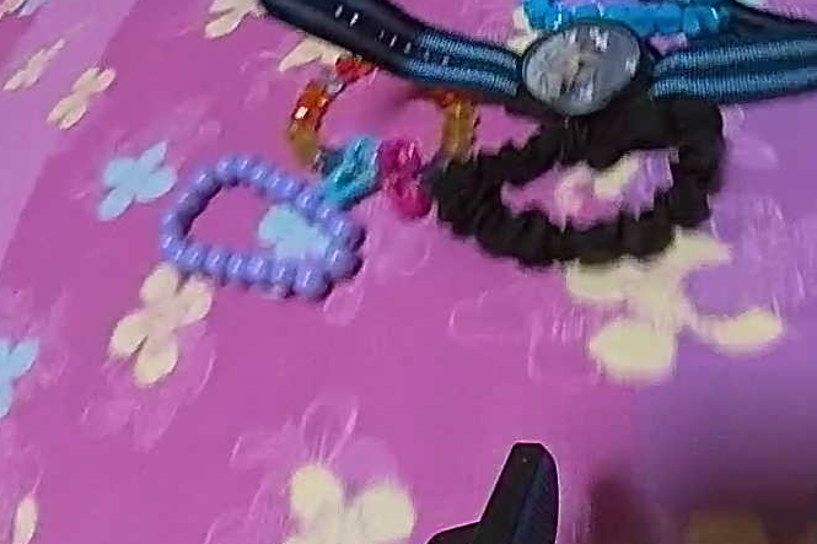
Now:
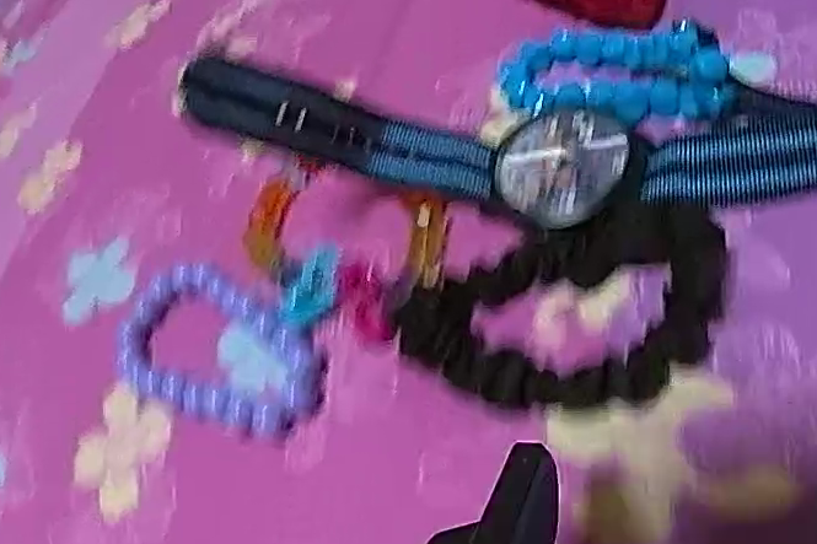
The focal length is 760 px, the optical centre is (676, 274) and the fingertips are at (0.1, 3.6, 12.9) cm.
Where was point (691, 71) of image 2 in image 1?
out of view
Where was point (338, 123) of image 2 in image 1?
[384, 27]
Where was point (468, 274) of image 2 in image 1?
[499, 151]
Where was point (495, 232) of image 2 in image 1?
[520, 124]
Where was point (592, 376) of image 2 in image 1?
[608, 229]
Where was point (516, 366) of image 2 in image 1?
[540, 225]
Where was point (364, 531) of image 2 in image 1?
[397, 373]
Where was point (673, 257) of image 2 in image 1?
[677, 140]
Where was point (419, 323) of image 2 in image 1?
[452, 197]
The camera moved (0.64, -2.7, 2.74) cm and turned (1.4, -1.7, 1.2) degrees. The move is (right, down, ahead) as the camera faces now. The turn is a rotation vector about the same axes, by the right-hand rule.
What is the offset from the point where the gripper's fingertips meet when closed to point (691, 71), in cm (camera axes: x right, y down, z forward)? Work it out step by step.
Same point in image 1: out of view, so can't triangulate
Depth ≈ 19.0 cm
Right of the camera = (x − centre x) × depth ÷ focal length = (691 − 676) × 19.0 ÷ 760 = 0.4 cm
Down from the camera = (y − centre y) × depth ÷ focal length = (71 − 274) × 19.0 ÷ 760 = -5.1 cm
From the fingertips = (right, down, depth) − fingertips = (0.4, -5.1, 19.0) − (0.1, 3.6, 12.9) = (0.3, -8.7, 6.1) cm
Between the fingers? no
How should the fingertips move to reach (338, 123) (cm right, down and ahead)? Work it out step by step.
Same point in image 1: (384, 27)
Lens distortion: large, but it mostly cancels out here
Without the rotation = (384, 27) rotated by (-1.4, 1.7, -1.2) degrees = (407, 56)
Disparity in x = 407 − 338 = 69 px
Pixels from centre = 407 − 676 = -269 px
Depth = (focal length × move right − pixels from centre × move ahead) ÷ disparity = (760 × 0.64 − (-269) × 2.74) ÷ 69 = (486.4 − (-737.06)) ÷ 69 = 1223.46 ÷ 69 = 17.7 cm
Right of the camera ≈ -8.6 cm
Down from the camera ≈ -3.8 cm
From the fingertips = (right, down, depth) − fingertips = (-8.6, -3.8, 17.7) − (0.1, 3.6, 12.9) = (-8.7, -7.4, 4.8) cm
Between the fingers? no
